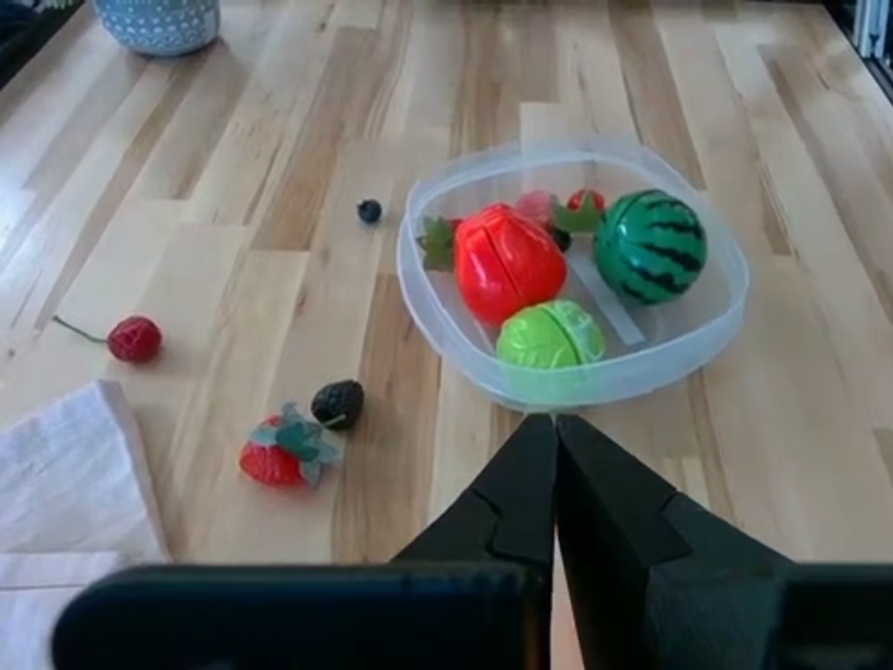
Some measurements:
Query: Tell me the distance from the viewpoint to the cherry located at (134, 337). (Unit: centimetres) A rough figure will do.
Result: about 31 cm
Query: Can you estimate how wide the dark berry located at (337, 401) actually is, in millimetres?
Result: about 26 mm
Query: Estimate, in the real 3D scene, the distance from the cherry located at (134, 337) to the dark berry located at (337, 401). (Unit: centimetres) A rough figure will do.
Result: about 12 cm
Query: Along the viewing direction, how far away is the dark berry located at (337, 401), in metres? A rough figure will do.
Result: about 0.29 m
